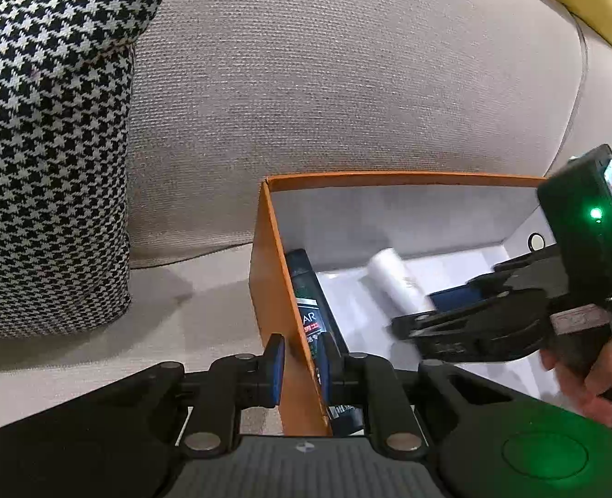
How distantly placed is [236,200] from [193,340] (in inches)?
4.63

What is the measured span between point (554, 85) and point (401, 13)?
0.750 ft

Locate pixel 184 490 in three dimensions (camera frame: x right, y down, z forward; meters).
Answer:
(-0.021, 0.041, 0.046)

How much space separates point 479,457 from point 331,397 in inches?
2.24

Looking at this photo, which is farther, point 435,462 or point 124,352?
point 124,352

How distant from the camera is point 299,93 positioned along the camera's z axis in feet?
0.652

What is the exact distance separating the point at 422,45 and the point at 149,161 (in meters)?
0.202

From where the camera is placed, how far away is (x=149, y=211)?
0.715 ft

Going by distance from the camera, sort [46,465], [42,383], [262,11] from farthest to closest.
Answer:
[42,383]
[262,11]
[46,465]

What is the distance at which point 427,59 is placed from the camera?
8.37 inches

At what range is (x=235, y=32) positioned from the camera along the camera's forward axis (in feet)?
0.532

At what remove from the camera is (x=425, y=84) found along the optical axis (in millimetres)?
225

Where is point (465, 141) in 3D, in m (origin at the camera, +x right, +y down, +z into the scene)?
(0.144, -0.097, 0.276)

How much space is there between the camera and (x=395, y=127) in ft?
0.789

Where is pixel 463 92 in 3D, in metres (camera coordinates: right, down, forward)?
(0.129, -0.130, 0.241)

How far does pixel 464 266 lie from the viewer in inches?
12.85

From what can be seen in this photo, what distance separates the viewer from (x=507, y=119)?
27.6 centimetres

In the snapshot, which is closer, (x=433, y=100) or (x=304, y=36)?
(x=304, y=36)

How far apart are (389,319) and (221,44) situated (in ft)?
0.780

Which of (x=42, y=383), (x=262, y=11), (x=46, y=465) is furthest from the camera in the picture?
(x=42, y=383)

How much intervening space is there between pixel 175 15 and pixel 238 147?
9.4 centimetres

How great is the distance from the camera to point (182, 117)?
0.597 feet

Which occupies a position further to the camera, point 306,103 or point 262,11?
point 306,103
